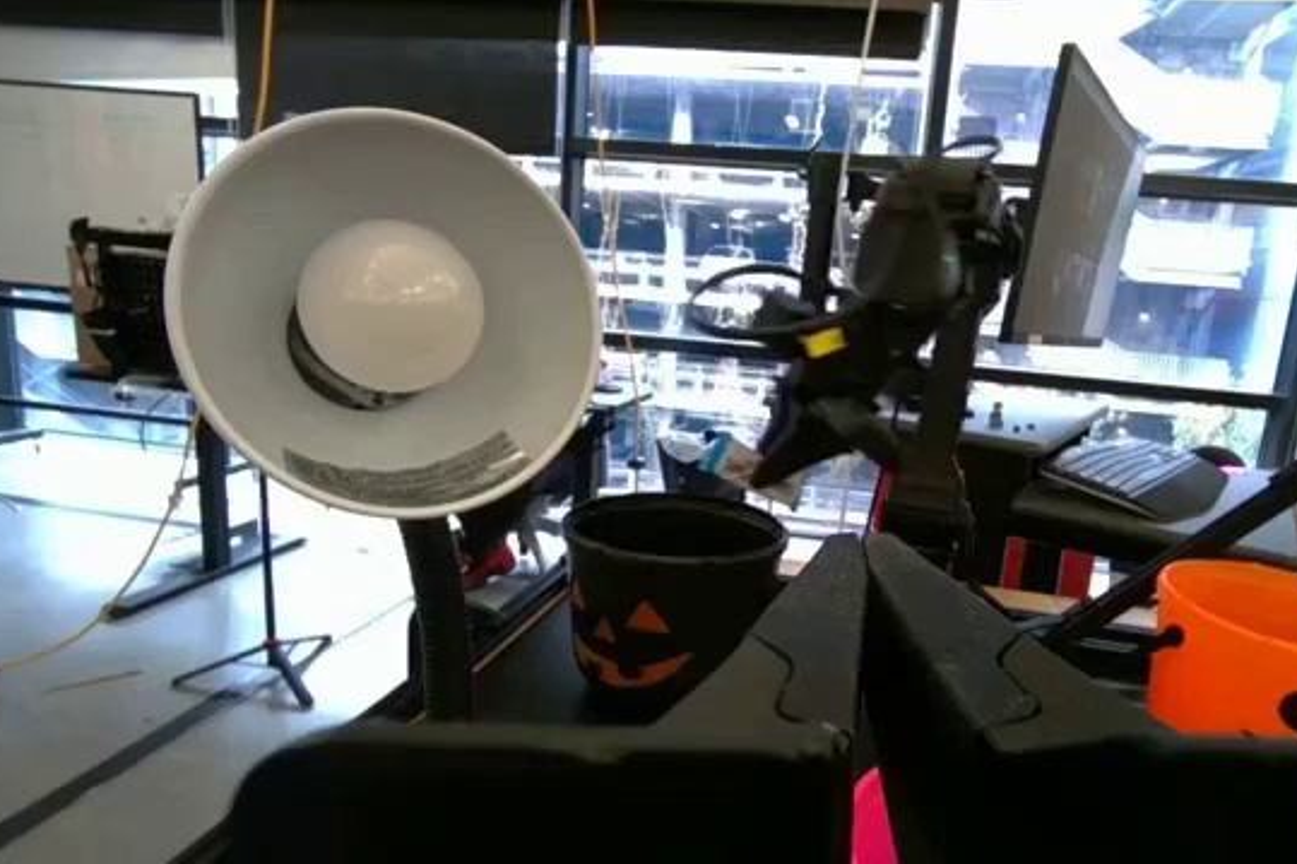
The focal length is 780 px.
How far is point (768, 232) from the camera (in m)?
3.26
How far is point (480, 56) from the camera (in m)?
3.17
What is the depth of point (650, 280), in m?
3.38
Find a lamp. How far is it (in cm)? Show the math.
Pixel: (378, 311)
Opposite edges: (284, 482), (581, 253)
Apparent size = √((581 − 284)² + (482 − 253)²) = 375 px
True size ≈ 12.3 cm
Distance from the camera = focal length × true size ÷ apparent size = 780 × 12.3 ÷ 375 = 25.6 cm
